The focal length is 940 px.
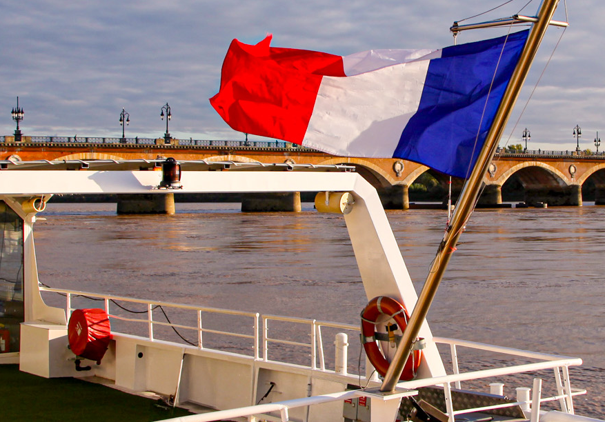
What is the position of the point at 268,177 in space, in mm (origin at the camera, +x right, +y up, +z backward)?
(-268, 255, -7212)

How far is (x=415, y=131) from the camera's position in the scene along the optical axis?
545cm

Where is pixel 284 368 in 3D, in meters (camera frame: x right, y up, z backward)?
(-0.17, -1.43, -8.46)

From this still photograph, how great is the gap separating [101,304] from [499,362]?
13.8 meters

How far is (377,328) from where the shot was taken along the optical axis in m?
6.89

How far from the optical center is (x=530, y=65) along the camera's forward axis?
4.97 m

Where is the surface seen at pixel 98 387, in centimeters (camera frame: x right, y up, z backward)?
(-223, -192, -1013)

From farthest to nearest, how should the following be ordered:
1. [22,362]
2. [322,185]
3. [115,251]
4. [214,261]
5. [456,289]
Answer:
[115,251] > [214,261] > [456,289] > [22,362] > [322,185]

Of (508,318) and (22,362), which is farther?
(508,318)

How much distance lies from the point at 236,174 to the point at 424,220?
2805 inches

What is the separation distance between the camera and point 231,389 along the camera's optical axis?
8.90m

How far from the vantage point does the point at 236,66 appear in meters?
5.51

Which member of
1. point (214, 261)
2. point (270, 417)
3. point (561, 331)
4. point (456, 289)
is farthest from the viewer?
point (214, 261)

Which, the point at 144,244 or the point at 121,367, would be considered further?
the point at 144,244

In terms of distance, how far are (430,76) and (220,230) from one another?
211 ft

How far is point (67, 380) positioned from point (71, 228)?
224 feet

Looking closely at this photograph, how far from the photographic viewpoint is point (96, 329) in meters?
10.0

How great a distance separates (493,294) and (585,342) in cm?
873

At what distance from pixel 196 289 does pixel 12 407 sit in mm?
24364

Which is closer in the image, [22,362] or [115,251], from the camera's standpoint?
[22,362]

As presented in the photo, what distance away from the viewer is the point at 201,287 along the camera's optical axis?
1325 inches

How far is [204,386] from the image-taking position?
29.9 ft

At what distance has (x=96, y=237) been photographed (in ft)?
212
